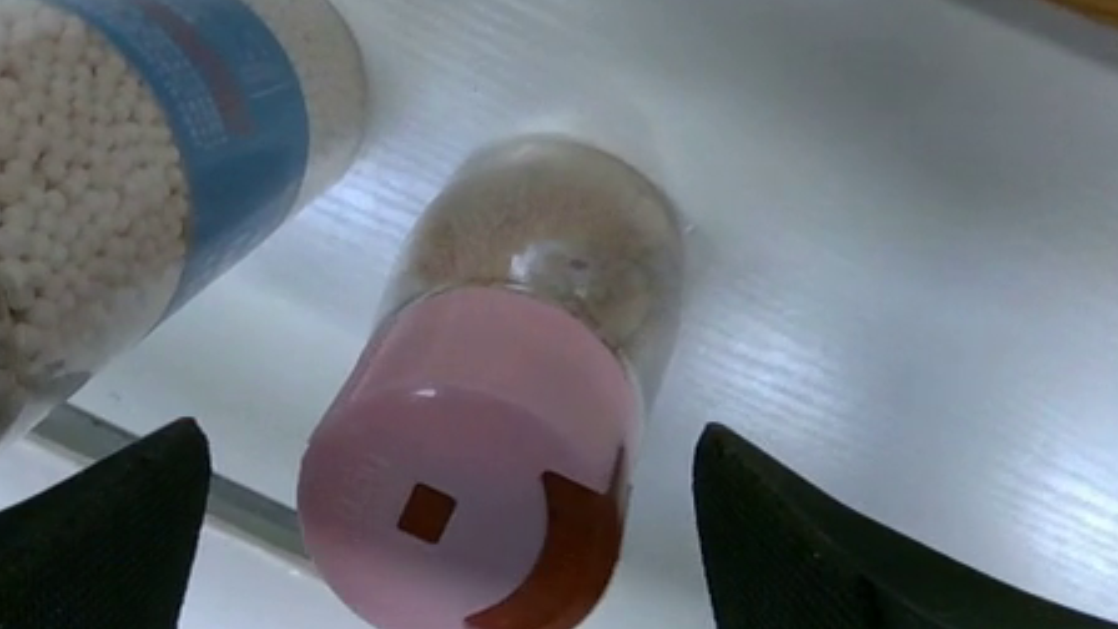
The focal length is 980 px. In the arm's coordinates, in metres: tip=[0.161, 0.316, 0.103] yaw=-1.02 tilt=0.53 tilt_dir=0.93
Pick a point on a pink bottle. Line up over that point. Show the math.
Pink bottle: pixel (467, 463)
Going straight down, the gripper lands at: (447, 443)
Gap right in the picture ≈ 0.006 m
Gap up in the picture ≈ 0.007 m (measured parallel to the ground, though from here the point appears below the landing spot)
Picture right, in the arm's axes = (cos(yaw), sin(yaw)) = (cos(-1.02), sin(-1.02)) = (0.523, -0.852)
Picture up, in the arm's axes = (-sin(yaw), cos(yaw)) = (0.852, 0.523)
Move = gap right × picture right + gap up × picture up = 0.006 × (0.523, -0.852) + 0.007 × (0.852, 0.523) = (0.009, -0.001) m
New position = tip + move = (0.161, 0.316) + (0.009, -0.001) = (0.170, 0.315) m
Length of the move = √(0.009² + (-0.001)²) = 0.009 m
Already lined up (within 0.02 m)? 0.009 < 0.02, so yes
